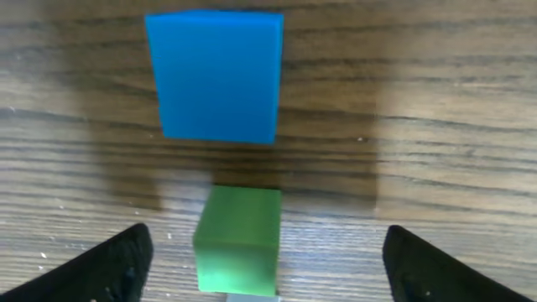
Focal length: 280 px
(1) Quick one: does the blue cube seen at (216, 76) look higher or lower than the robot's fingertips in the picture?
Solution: Higher
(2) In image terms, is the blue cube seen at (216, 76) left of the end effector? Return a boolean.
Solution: True
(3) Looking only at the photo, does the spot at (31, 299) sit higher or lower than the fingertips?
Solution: Lower
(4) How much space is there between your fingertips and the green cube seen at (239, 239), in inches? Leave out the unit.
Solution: 0.7
